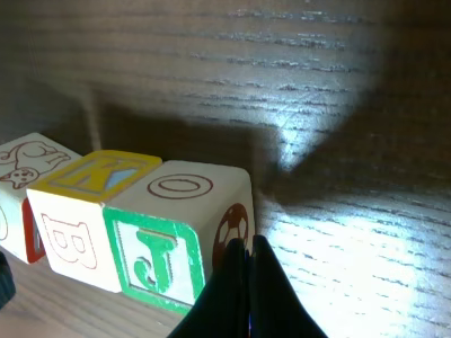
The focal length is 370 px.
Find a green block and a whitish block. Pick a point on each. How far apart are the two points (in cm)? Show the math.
Green block: pixel (156, 243), depth ~ 8.9 cm
Whitish block: pixel (180, 213), depth ~ 8.7 cm
Difference across the image ~ 1.0 cm
Depth difference = 8.9 - 8.7 = 0.2 cm
Total distance = sqrt(difference across the image**2 + depth difference**2) = sqrt(1.0**2 + 0.2**2) = 1.0 cm
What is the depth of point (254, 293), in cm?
6.8
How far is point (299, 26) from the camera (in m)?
0.085
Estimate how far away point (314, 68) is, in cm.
8.8
